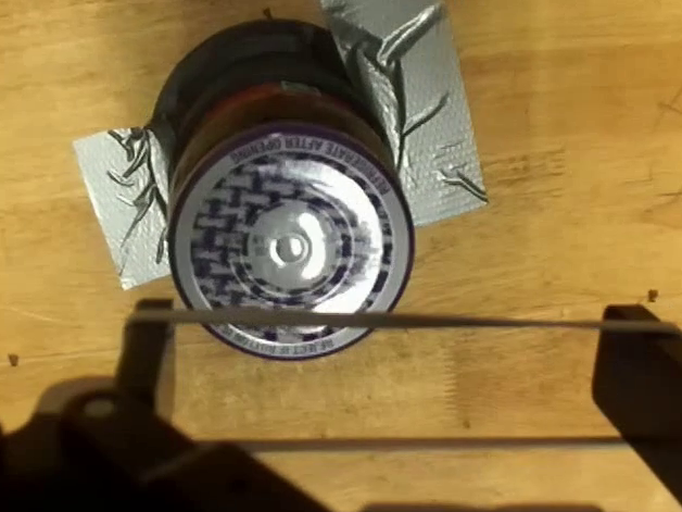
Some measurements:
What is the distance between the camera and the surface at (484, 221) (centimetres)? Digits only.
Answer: 35.8
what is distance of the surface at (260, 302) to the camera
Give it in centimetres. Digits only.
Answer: 20.9
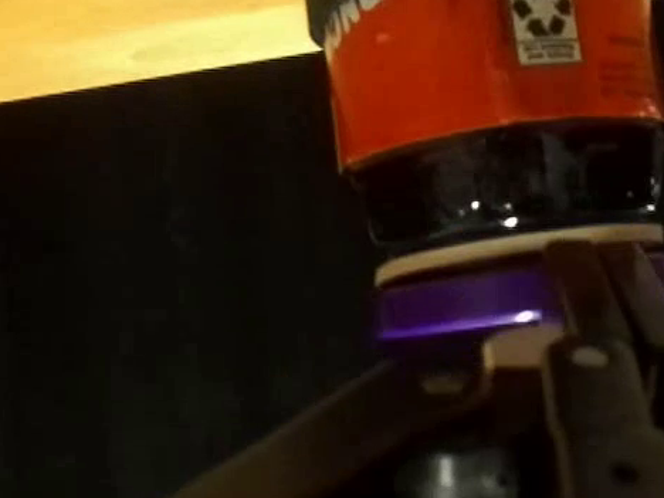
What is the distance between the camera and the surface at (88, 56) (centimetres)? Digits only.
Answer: 46.2
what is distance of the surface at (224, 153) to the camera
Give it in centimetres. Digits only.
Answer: 85.4
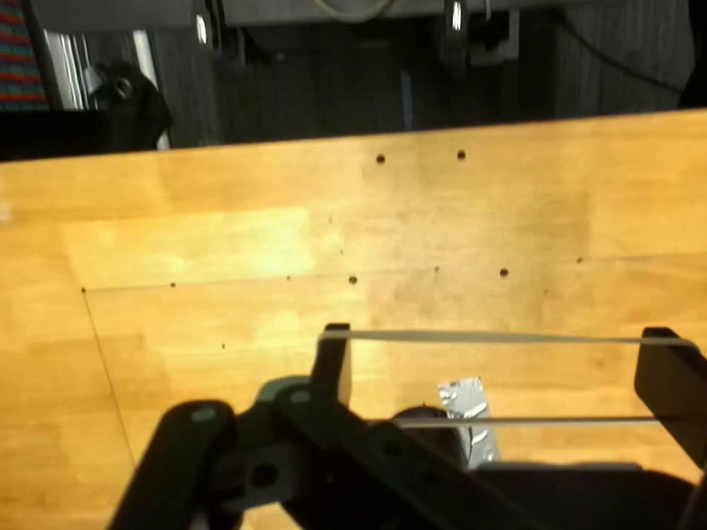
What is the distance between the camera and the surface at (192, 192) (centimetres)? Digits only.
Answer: 55.8
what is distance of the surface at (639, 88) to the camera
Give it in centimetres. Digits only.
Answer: 121.5
